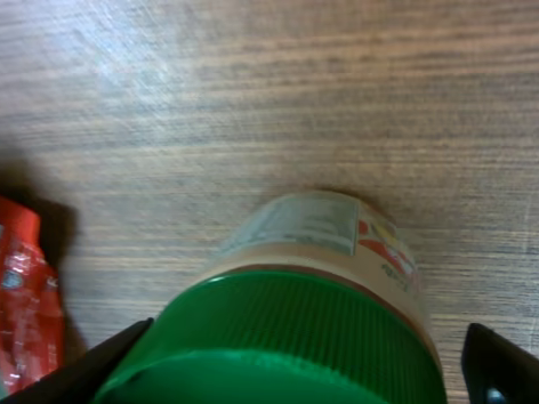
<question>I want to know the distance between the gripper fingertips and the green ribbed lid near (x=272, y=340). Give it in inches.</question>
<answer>1.7 inches</answer>
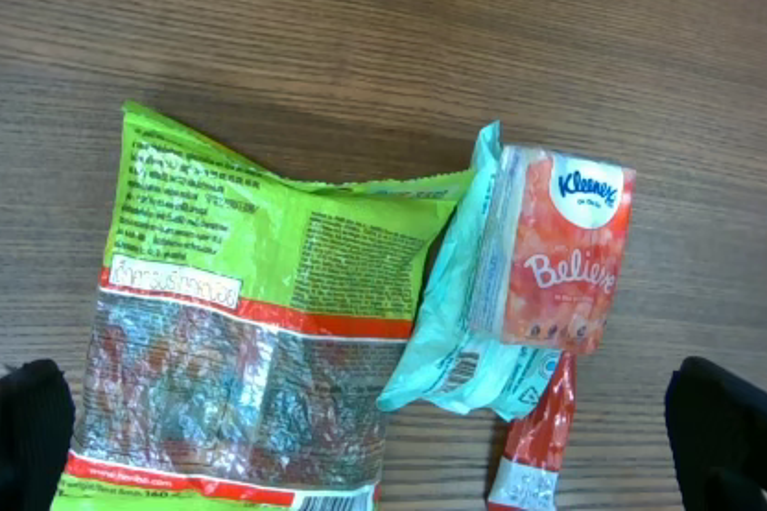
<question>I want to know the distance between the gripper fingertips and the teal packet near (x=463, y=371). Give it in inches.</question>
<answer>6.4 inches</answer>
